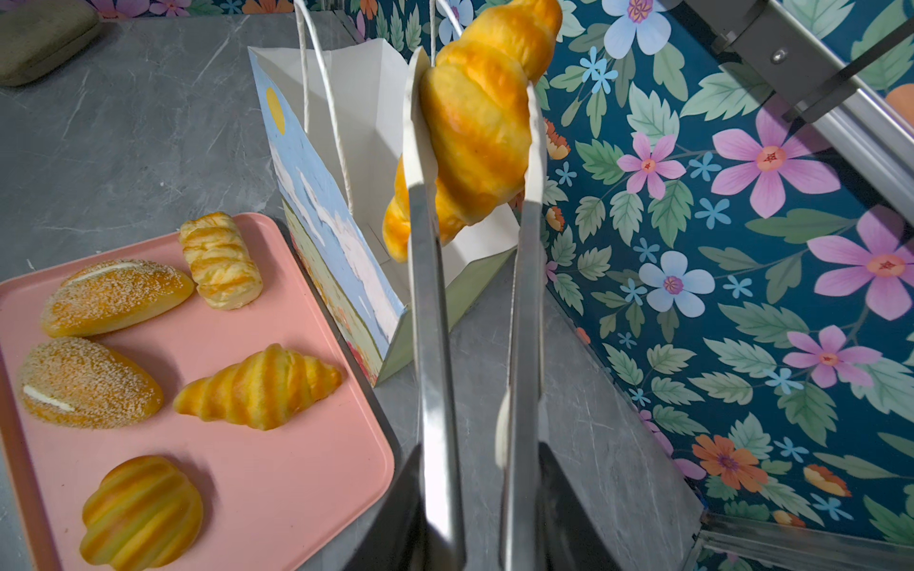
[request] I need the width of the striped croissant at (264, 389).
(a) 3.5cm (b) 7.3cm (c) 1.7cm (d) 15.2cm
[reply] b
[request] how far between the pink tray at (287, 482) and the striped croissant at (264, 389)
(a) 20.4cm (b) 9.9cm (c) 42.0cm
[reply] b
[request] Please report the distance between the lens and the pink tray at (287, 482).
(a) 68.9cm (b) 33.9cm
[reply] b
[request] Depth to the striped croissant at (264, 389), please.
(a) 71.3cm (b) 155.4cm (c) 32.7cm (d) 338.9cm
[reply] c
